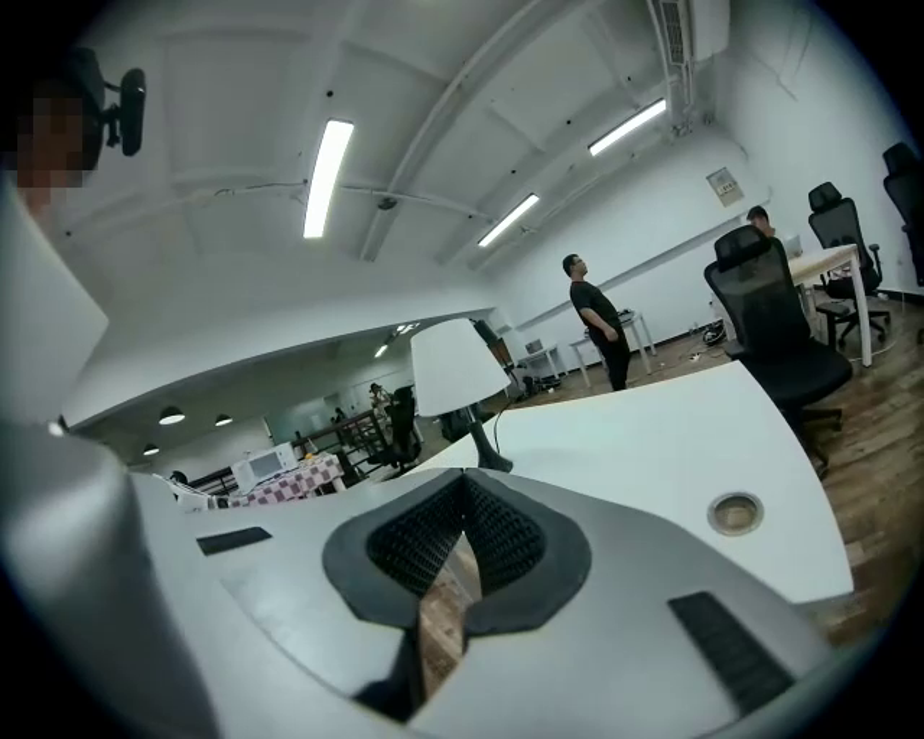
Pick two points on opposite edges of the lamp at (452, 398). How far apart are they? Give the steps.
True span ≈ 15.2 cm
Opposite edges: (418, 402), (492, 394)
Span in the image = √((492 - 418)² + (402 - 394)²) = 74 px
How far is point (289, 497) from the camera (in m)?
1.258
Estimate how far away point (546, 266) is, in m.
4.202
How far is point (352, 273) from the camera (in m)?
3.231
